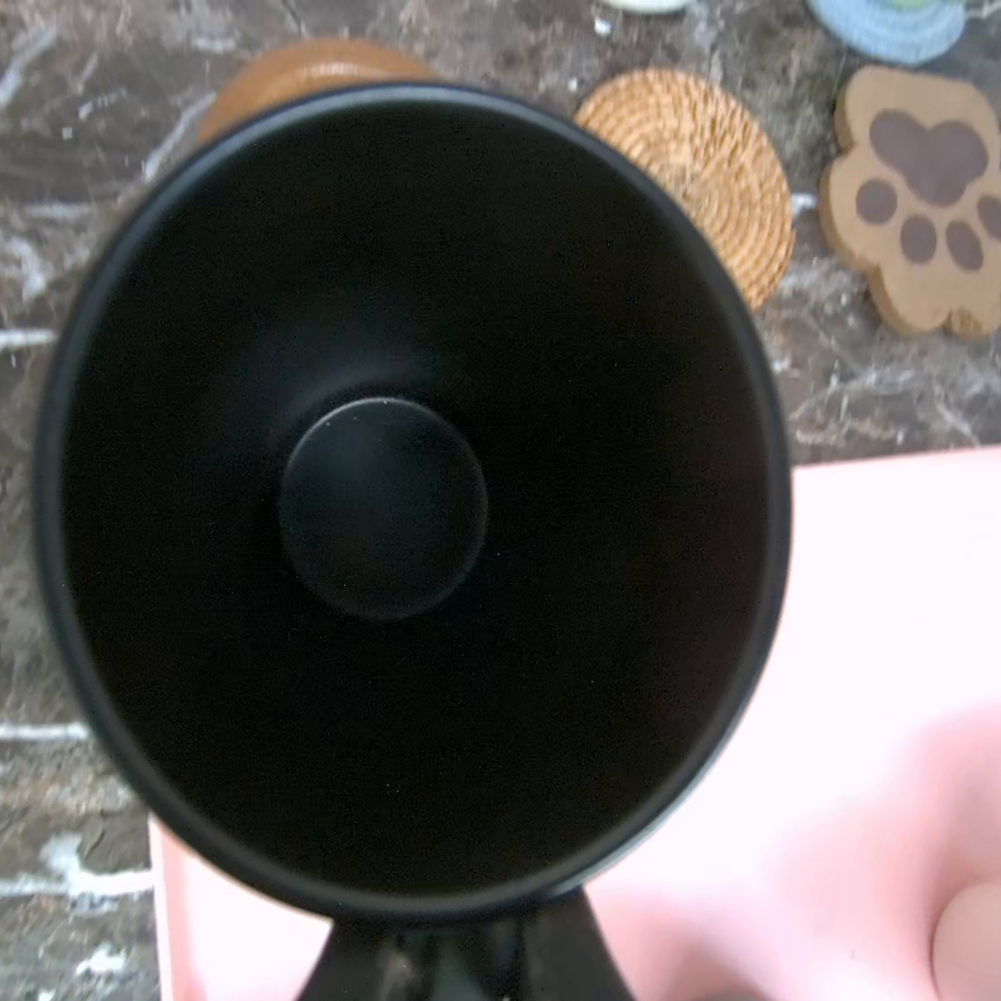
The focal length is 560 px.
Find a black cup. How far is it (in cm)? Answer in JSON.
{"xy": [412, 453], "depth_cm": 15.4}
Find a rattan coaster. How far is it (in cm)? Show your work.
Location: (679, 127)
Edge pixels: (622, 75), (791, 253)
Apparent span = sqrt((791 - 622)**2 + (253 - 75)**2) = 245 px
True span ~ 10.0 cm
Depth = focal length * true span / apparent span = 560 * 10.0 / 245 = 22.9 cm
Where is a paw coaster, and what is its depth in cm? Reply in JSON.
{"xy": [929, 223], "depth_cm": 25.8}
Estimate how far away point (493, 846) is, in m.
0.069
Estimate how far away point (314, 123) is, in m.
0.068
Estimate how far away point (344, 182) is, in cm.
7.8
